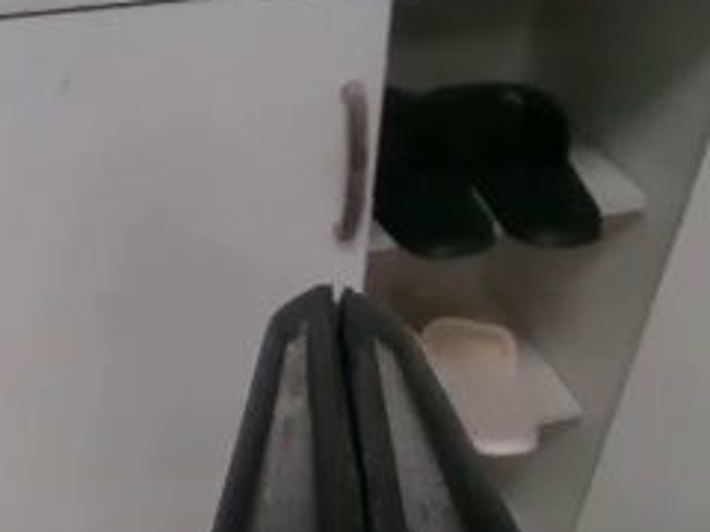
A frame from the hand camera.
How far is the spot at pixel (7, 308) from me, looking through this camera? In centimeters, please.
45.0
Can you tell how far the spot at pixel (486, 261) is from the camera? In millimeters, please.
928
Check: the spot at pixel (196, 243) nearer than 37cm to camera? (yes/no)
No.
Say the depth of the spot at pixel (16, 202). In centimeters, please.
42.3
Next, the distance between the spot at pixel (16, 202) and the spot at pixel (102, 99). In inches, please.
2.4
